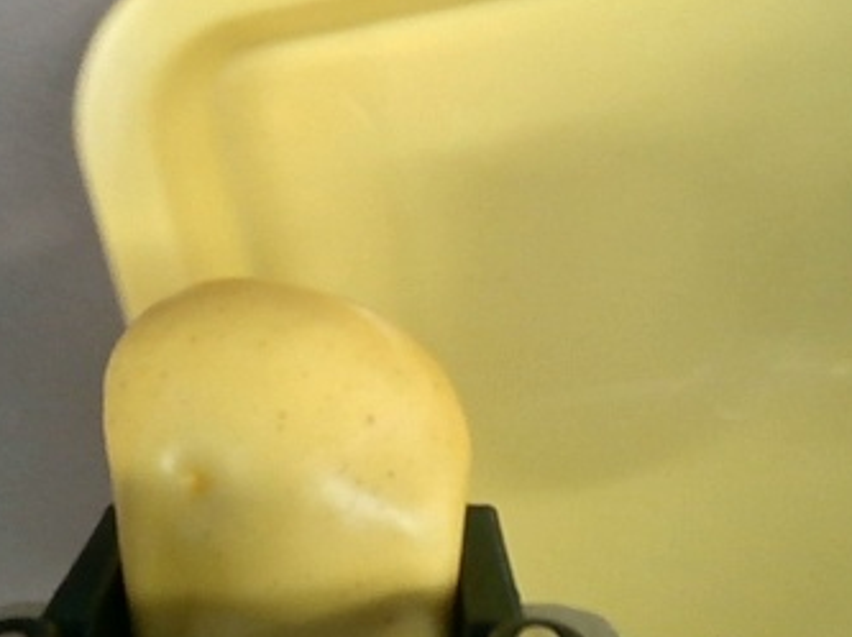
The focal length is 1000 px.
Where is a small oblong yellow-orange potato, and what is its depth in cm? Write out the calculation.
Position in the image: (285, 433)
Edge pixels: (121, 553), (459, 553)
Span in pixels = 459 - 121 = 338 px
True span ≈ 4.4 cm
Distance = focal length * true span / span in pixels = 1000 * 4.4 / 338 = 13.0 cm
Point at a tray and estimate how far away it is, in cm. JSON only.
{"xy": [733, 149], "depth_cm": 23.5}
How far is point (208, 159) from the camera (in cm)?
22.8
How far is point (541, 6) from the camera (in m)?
0.224
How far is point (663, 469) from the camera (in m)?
0.256
